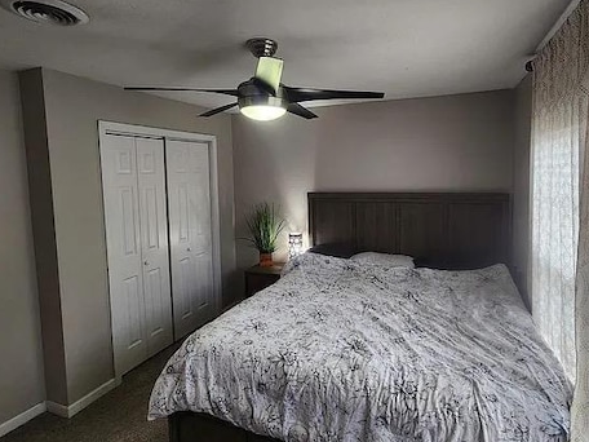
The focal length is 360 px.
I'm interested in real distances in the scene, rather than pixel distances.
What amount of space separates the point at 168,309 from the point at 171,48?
255cm

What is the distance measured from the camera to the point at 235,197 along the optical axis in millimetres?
4480

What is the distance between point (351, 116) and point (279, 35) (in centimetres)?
201

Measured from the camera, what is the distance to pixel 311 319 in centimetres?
232

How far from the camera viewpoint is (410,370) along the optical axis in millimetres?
1704

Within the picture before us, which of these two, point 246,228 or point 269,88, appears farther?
point 246,228

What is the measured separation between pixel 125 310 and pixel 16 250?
0.94 metres

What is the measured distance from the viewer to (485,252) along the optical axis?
321 cm

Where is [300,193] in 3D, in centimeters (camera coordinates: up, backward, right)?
(32, -408, 9)

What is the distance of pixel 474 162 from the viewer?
3251 millimetres

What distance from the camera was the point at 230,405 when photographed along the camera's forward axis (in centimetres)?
194

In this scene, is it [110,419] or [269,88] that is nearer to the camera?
[269,88]

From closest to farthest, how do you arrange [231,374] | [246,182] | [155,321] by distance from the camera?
[231,374] → [155,321] → [246,182]

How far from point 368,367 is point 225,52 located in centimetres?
187

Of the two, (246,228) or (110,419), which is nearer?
(110,419)

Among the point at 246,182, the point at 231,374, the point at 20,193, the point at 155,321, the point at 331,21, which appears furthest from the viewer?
the point at 246,182

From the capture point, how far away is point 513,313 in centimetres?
217

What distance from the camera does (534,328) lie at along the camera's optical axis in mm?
2000

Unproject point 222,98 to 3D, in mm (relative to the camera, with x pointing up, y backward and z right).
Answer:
(1167, -3470, -659)

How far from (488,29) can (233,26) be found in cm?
128

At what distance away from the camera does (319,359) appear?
1.85 metres

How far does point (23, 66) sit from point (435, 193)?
11.0ft

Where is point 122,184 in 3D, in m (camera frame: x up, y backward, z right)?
(0.32, -3.19, -1.40)
